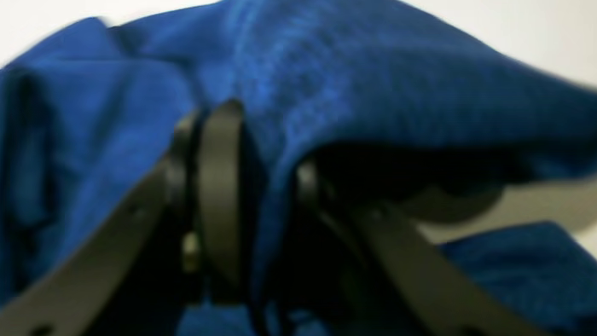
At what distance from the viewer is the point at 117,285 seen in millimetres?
64

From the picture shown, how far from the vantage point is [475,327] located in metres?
0.057

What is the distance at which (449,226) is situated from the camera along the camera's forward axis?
159 millimetres

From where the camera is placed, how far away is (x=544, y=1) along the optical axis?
0.542 ft

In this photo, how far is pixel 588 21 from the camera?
160mm

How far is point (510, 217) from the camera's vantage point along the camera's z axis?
0.505 ft

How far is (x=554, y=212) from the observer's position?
0.153 meters

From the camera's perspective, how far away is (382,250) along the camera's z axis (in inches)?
2.88

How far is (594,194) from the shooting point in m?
0.154

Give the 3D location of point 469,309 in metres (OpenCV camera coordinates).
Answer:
(0.022, 0.018, 0.060)
